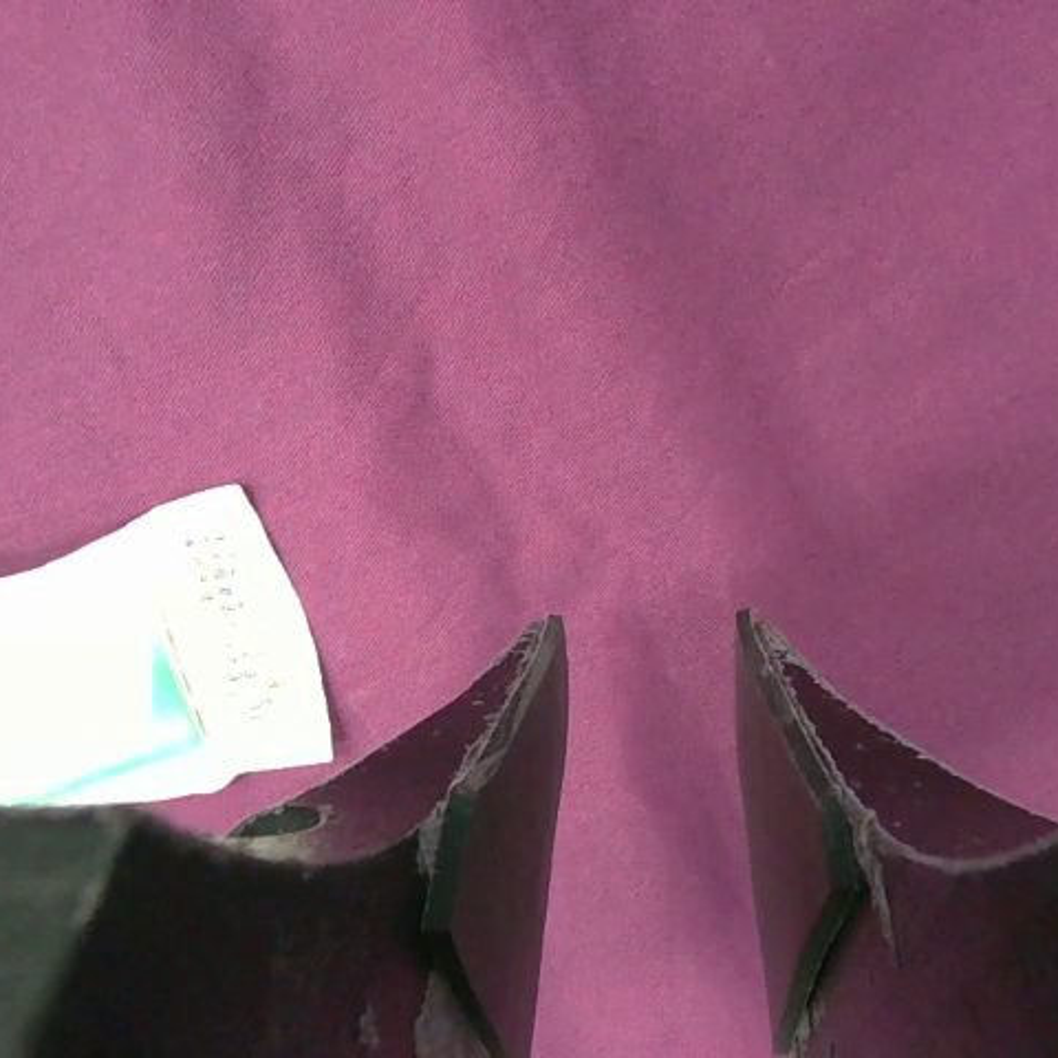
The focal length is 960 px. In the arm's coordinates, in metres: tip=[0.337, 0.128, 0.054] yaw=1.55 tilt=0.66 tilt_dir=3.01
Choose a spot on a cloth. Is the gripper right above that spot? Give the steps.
Cloth: pixel (1010, 331)
Where the gripper would land: (632, 565)
Gap right in the picture ≈ 0.074 m
Gap up in the picture ≈ 0.046 m
Picture right, in the arm's axes = (cos(yaw), sin(yaw)) = (cos(1.55), sin(1.55)) = (0.021, 1.000)
Picture up, in the arm's axes = (-sin(yaw), cos(yaw)) = (-1.000, 0.021)
Move = gap right × picture right + gap up × picture up = 0.074 × (0.021, 1.000) + 0.046 × (-1.000, 0.021) = (-0.044, 0.075) m
New position = tip + move = (0.337, 0.128) + (-0.044, 0.075) = (0.293, 0.203) m
Distance to move = √((-0.044)² + 0.075²) = 0.087 m
Lined up (within 0.02 m)? 0.087 ≥ 0.02, so no
